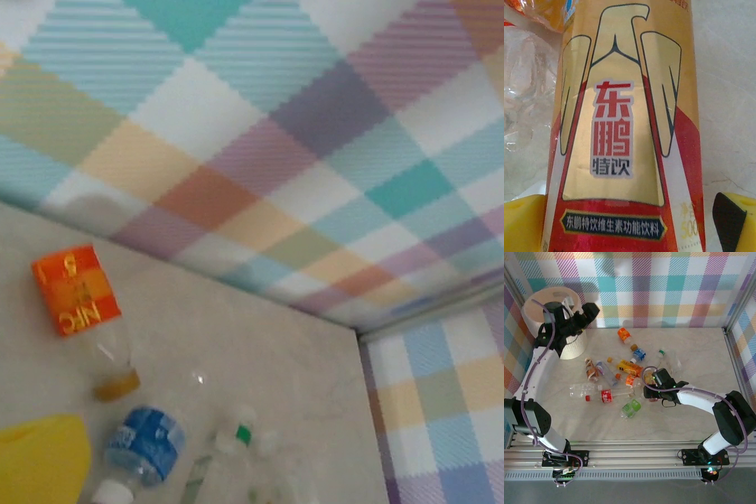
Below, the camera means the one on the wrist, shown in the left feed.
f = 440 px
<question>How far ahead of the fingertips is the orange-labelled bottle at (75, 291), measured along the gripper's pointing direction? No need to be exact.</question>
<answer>0.29 m from the fingertips.</answer>
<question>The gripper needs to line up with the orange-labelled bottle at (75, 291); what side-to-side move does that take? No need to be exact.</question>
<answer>Estimate: 0.21 m to the left.</answer>
